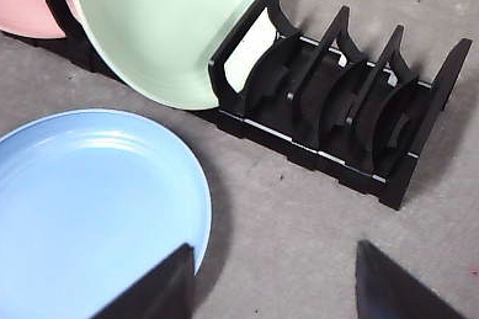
Need the left-right offset of the blue plate at <67, 228> wrt the fingertips. I need it in cm. A rough figure will do. Answer in JSON. Positive means right.

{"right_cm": -15}

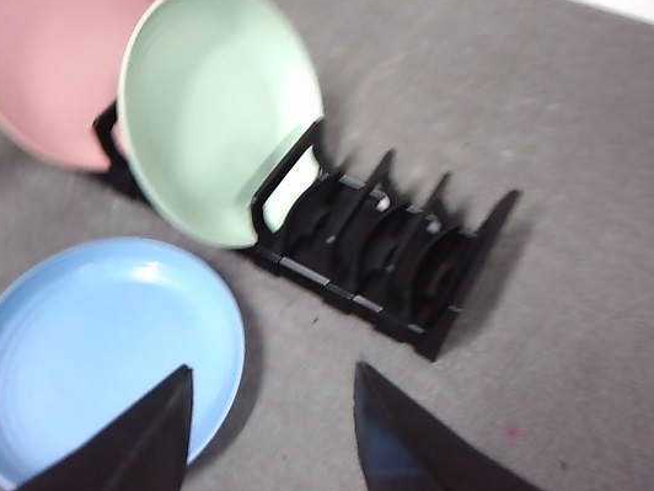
Need the left-right offset of the blue plate at <102, 355> wrt the fingertips. I need it in cm. A rough figure will do. Answer in JSON. Use signs: + is right.

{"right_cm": -13}

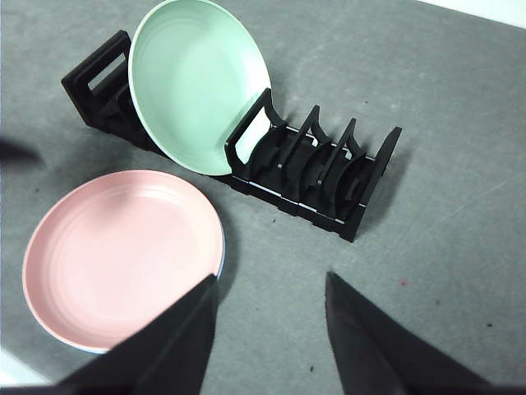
Need the left-right offset of the pink plate at <120, 255> wrt the fingertips. I need it in cm. A rough figure will do. Answer in JSON. Use signs: + is right.

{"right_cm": -17}

